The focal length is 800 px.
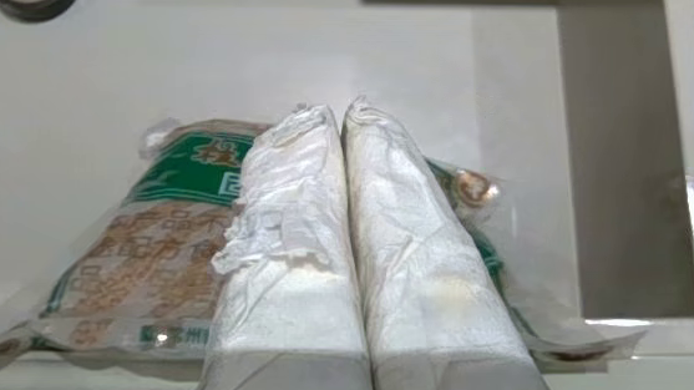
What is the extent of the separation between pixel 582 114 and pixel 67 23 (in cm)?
33.0

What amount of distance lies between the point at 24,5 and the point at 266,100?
6.63 inches

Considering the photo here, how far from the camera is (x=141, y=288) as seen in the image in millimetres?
319

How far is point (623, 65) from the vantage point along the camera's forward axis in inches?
16.95

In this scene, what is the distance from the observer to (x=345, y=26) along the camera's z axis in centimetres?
52.5

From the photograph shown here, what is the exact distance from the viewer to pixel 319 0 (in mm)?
527

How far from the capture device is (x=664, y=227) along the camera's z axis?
39.4 centimetres

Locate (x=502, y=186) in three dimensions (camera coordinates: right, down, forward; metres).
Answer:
(0.095, -0.006, 0.510)

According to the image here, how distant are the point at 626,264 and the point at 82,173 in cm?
32.2

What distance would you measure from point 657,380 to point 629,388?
0.033ft

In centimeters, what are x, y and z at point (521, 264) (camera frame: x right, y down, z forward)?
(10.4, 4.2, 50.1)

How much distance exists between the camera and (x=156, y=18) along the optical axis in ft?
1.70

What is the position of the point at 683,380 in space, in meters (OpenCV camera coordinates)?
(0.120, 0.067, 0.305)

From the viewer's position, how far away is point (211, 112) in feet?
1.67

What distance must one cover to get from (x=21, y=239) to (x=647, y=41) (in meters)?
0.37

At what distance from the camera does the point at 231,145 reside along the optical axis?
397 millimetres

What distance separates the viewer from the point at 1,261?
1.583 feet
